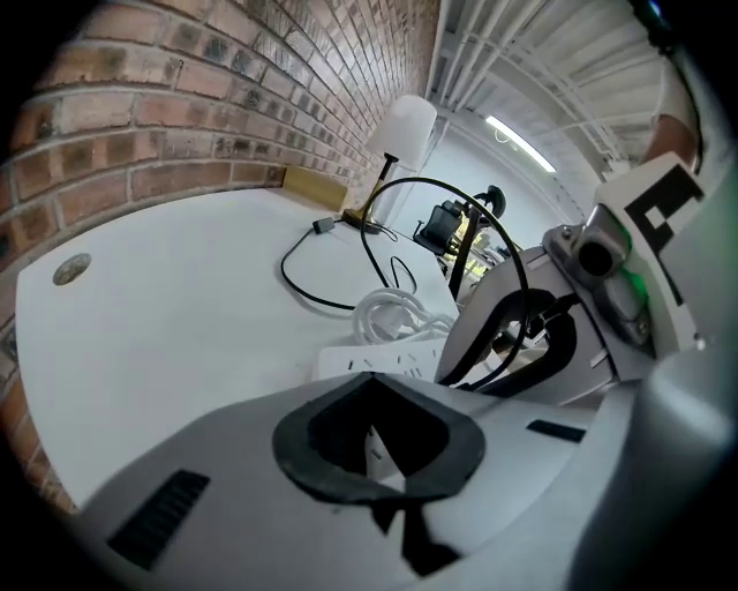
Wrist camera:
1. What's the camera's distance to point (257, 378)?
0.105 metres
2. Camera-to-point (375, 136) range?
0.349 metres
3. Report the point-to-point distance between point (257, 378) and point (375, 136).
0.515 metres
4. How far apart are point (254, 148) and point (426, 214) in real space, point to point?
3.369 metres
